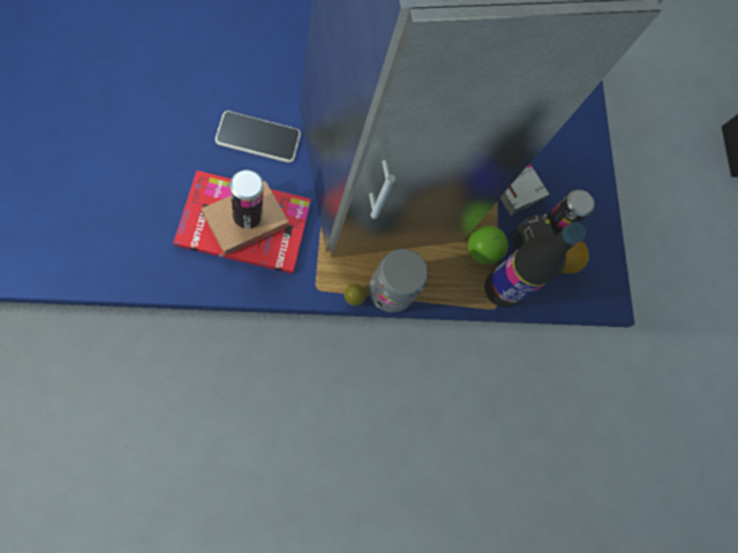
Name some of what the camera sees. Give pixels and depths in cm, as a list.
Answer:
- phone [257,136]: 124.1 cm
- ball [355,294]: 114.3 cm
- box [236,234]: 114.2 cm

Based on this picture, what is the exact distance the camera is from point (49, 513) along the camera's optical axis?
169.6cm

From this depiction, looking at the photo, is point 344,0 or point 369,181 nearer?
point 344,0

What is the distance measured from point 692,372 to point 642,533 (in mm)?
560

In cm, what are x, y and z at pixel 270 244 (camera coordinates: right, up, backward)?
(-18.0, 5.8, -117.2)

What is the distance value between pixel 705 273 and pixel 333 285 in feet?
5.452

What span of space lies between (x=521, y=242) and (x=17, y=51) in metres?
1.029

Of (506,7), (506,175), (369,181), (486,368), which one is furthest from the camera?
(486,368)

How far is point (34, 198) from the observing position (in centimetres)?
113.8

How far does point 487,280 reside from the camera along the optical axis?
1.224m

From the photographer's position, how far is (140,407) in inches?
71.46

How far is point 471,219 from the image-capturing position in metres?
1.136

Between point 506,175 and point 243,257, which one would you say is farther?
point 243,257

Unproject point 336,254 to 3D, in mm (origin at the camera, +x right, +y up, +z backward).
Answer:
(-61, 41, -1181)

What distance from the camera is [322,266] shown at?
1190 mm

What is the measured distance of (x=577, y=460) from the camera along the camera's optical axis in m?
1.984

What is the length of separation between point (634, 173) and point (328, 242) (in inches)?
63.81

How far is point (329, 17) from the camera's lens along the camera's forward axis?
2.951 ft
